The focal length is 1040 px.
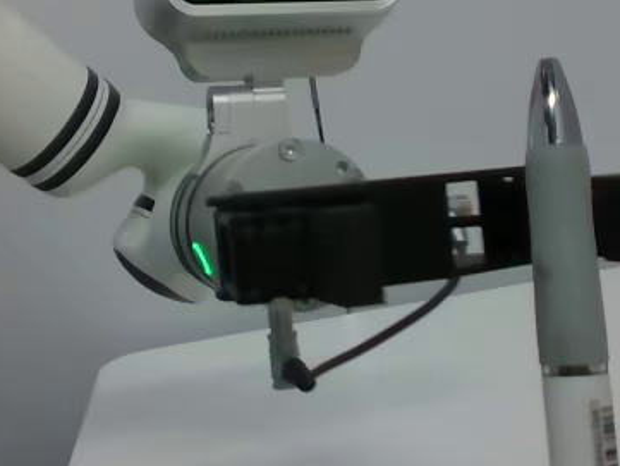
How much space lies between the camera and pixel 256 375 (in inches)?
29.18

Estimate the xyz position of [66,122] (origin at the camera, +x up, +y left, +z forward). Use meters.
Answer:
(0.051, 0.112, 0.481)

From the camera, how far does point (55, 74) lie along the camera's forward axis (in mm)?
480

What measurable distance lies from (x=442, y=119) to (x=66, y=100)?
1.335 feet

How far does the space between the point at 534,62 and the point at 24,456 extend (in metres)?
0.525

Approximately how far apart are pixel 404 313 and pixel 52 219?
289 millimetres

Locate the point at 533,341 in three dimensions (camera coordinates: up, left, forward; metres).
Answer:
(-0.075, -0.155, 0.724)

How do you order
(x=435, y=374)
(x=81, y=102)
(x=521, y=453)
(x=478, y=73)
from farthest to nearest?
(x=478, y=73) → (x=435, y=374) → (x=521, y=453) → (x=81, y=102)

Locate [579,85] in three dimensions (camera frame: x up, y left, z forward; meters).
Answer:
(0.117, -0.214, 0.820)

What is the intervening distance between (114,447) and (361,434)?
160 mm

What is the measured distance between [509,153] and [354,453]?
323 millimetres

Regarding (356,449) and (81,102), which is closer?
(81,102)

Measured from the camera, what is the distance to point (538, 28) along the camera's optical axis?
807 mm

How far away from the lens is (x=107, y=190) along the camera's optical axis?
82.3 cm

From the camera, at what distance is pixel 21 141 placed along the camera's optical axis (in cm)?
47.6

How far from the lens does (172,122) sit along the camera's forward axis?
1.681 ft

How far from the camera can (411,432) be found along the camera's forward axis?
62.0 centimetres

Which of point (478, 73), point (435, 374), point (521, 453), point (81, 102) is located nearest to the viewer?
point (81, 102)

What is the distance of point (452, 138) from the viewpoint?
82.8cm

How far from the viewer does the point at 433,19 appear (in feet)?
2.635

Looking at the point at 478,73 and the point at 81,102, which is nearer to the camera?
the point at 81,102

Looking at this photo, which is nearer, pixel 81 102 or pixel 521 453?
pixel 81 102

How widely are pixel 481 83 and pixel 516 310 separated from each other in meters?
0.180
